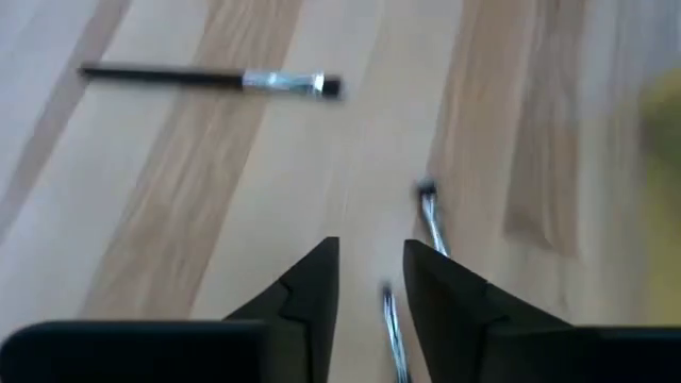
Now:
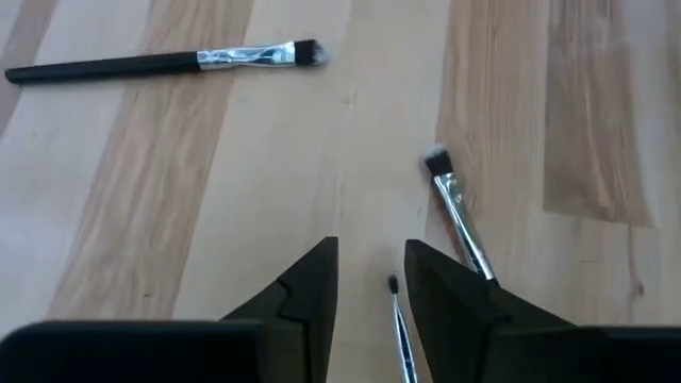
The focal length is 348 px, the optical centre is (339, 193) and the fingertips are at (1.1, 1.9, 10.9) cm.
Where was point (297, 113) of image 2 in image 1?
[318, 136]
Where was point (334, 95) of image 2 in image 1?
[348, 126]
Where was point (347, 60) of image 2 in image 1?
[362, 97]
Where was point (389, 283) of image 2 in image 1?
[384, 290]
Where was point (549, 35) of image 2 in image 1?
[522, 103]
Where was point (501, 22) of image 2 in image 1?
[486, 88]
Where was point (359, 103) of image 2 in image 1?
[368, 135]
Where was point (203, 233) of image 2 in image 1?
[230, 230]
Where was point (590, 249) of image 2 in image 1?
[533, 271]
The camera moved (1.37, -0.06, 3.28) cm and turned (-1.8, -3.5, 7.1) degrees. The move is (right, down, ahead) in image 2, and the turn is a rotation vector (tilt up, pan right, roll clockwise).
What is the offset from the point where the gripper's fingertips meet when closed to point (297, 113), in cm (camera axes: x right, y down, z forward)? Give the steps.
In image 1: (318, 136)
Lens distortion: small
Corrected for the turn = (318, 136) rotated by (1.8, 3.5, -7.1) degrees = (332, 127)
Disparity in x = 332 − 297 = 35 px
Pixels from centre = 332 − 339 = -7 px
Depth = (focal length × move right − pixels from centre × move ahead) ÷ disparity = (348 × 1.37 − (-7) × 3.28) ÷ 35 = (476.76 − (-22.96)) ÷ 35 = 499.72 ÷ 35 = 14.3 cm
Right of the camera = (x − centre x) × depth ÷ focal length = (297 − 339) × 14.3 ÷ 348 = -1.7 cm
Down from the camera = (y − centre y) × depth ÷ focal length = (113 − 193) × 14.3 ÷ 348 = -3.3 cm
Offset = (right, down, depth) − fingertips = (-1.7, -3.3, 14.3) − (1.1, 1.9, 10.9) = (-2.8, -5.2, 3.4) cm
Between the fingers? no
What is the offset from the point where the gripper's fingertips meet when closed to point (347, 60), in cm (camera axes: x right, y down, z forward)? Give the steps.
In image 1: (362, 97)
Lens distortion: small
Corrected for the turn = (362, 97) rotated by (1.8, 3.5, -7.1) degrees = (371, 81)
Disparity in x = 371 − 347 = 24 px
Pixels from centre = 371 − 339 = 32 px
Depth = (focal length × move right − pixels from centre × move ahead) ÷ disparity = (348 × 1.37 − 32 × 3.28) ÷ 24 = (476.76 − 104.96) ÷ 24 = 371.8 ÷ 24 = 15.5 cm
Right of the camera = (x − centre x) × depth ÷ focal length = (347 − 339) × 15.5 ÷ 348 = 0.4 cm
Down from the camera = (y − centre y) × depth ÷ focal length = (60 − 193) × 15.5 ÷ 348 = -5.9 cm
Offset = (right, down, depth) − fingertips = (0.4, -5.9, 15.5) − (1.1, 1.9, 10.9) = (-0.7, -7.8, 4.6) cm
Between the fingers? no
